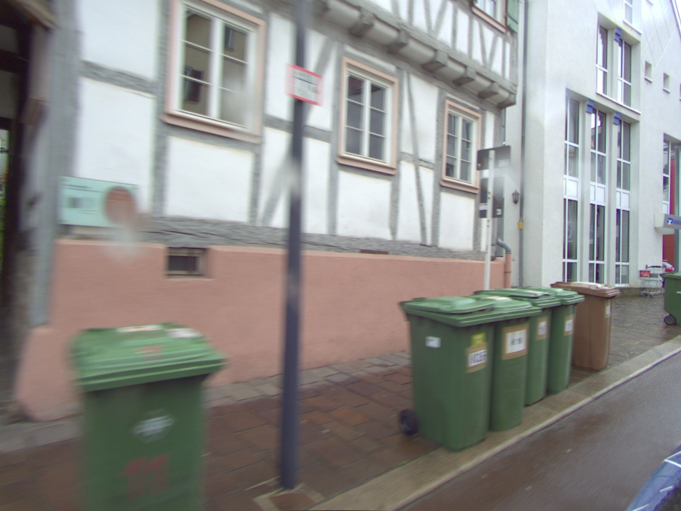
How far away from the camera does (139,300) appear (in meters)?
3.93

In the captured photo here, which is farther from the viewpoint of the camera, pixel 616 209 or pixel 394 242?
pixel 616 209

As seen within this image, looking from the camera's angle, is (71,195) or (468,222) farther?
(468,222)

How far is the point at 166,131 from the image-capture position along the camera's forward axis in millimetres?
4189

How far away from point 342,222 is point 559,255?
9.34 metres

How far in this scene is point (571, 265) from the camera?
1484cm

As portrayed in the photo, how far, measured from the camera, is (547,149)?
39.5ft

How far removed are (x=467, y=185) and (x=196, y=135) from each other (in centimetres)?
468

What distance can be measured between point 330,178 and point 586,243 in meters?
11.3

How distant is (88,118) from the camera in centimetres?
377

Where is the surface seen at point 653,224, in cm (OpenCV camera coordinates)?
(1156, -110, 1566)

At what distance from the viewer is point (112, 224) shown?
12.6 feet

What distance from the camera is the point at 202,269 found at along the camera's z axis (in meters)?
4.55

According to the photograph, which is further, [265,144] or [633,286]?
[633,286]

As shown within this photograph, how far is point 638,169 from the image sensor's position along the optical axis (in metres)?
15.4

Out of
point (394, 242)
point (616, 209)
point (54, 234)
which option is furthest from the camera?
point (616, 209)

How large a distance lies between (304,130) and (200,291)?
2.28m

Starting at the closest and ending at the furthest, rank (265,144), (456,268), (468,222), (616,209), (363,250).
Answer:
1. (265,144)
2. (363,250)
3. (456,268)
4. (468,222)
5. (616,209)

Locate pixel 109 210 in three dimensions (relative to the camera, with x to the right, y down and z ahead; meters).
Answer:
(-2.10, -0.39, 3.83)

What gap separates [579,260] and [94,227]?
1386cm

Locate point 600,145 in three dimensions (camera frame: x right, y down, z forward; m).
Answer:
(8.69, -3.53, 14.14)

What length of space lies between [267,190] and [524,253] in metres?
9.77

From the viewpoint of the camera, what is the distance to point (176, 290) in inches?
163
